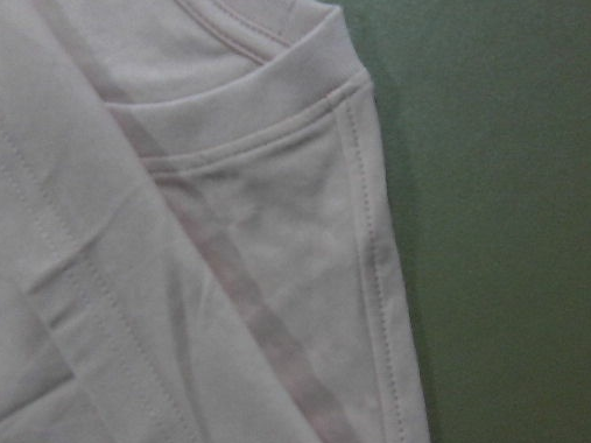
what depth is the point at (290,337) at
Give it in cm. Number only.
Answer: 15.3
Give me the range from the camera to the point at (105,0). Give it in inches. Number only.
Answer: 6.6
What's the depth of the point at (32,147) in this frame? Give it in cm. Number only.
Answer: 16.5
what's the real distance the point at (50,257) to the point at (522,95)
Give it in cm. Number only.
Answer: 14.5
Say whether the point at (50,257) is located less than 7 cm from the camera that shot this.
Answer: No.
